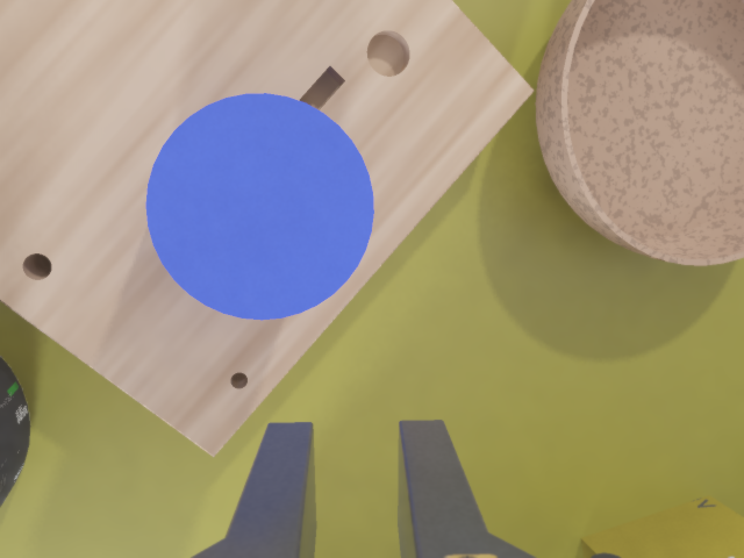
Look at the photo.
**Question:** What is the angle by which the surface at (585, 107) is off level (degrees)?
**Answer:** 0

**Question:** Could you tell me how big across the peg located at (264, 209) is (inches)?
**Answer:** 1.7

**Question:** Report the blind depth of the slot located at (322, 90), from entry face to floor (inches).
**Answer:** 0.3

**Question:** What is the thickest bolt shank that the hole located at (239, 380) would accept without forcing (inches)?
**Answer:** 0.2

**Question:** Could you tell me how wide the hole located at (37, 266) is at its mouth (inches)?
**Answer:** 0.3

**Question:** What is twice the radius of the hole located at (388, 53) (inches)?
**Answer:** 0.5

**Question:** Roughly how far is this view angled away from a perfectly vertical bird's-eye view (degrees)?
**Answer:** 16

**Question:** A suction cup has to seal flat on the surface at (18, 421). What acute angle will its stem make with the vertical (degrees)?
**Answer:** 90

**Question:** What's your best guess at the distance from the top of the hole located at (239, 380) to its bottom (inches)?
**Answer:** 0.3

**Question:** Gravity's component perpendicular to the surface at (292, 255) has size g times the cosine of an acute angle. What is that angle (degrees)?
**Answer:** 0

